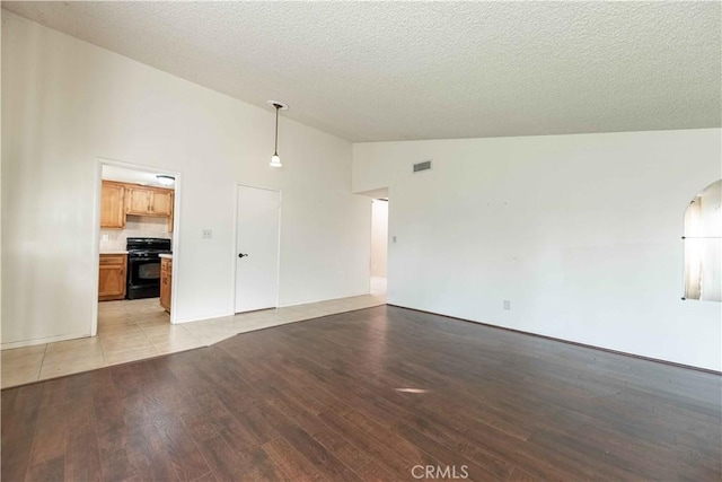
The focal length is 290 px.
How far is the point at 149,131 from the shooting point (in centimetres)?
384

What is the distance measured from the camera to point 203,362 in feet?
9.52

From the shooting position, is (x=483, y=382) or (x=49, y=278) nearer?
(x=483, y=382)

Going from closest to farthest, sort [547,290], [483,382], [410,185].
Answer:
[483,382]
[547,290]
[410,185]

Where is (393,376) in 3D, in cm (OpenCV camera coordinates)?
(30, 126, 273)

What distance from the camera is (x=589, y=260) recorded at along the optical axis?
374 centimetres

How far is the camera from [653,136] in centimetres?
337

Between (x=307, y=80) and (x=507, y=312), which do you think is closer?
(x=307, y=80)

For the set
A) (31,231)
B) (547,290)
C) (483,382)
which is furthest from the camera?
(547,290)

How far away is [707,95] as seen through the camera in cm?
259

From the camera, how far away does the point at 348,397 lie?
2332 mm

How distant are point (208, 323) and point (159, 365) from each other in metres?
1.42

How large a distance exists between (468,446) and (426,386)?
0.74 m

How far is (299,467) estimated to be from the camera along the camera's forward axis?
161cm

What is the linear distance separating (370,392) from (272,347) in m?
1.46

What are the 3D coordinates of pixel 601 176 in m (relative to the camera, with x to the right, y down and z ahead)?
(3.02, -0.81, 3.68)

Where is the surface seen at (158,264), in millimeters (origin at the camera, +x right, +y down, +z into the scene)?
(-4117, 482, 5973)

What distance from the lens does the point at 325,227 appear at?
605 centimetres

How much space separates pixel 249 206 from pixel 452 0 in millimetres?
3942

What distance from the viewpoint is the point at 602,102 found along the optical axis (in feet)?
9.65

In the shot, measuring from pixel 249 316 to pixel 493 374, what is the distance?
3.56m

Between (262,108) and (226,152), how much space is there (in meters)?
1.00

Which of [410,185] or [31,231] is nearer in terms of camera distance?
[31,231]
